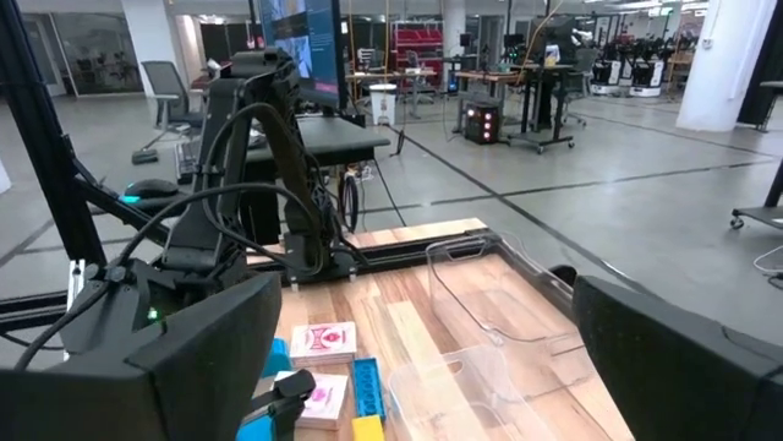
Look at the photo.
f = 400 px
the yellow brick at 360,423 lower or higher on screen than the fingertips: lower
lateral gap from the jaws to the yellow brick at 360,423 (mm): left by 45
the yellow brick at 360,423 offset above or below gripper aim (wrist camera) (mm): down by 301
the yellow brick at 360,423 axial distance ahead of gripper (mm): 232
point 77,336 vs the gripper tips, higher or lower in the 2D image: lower
